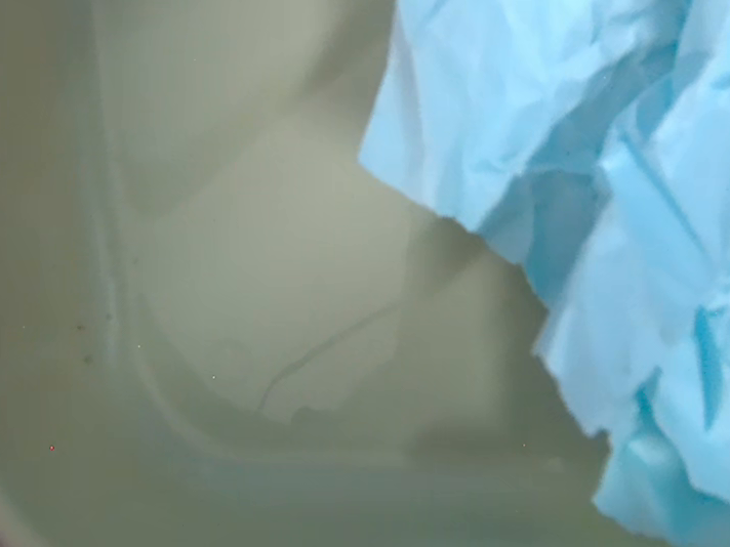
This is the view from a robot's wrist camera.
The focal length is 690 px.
I'd like the distance from the camera to pixel (x=262, y=217). Measure in millimeters. Roughly is fine. Digits only. 103
I'd like the distance from the camera to pixel (x=303, y=371). Measure in millimeters. Roughly is fine. Digits only. 103
I'd like the distance from the camera to pixel (x=126, y=25). Measure in millimeters. Roughly is fine. Digits only. 103
I'd like the distance from the camera to pixel (x=434, y=92). Measure in millimeters. Roughly is fine. Digits only. 87
I'd like the distance from the camera to pixel (x=434, y=176). Measure in millimeters. Roughly is fine. Digits only. 89
I'd like the distance from the camera to pixel (x=475, y=212). Measure in millimeters. Roughly is fine. Digits only. 89
If you measured straight from pixel (x=126, y=25) to pixel (x=303, y=371) with a ruler, what would you get? Measure in millimeters. Roughly is fine. Digits only. 53
How far off is pixel (x=353, y=199) from whoever took this picture? Measure in millimeters. Roughly is fine. Digits only. 100
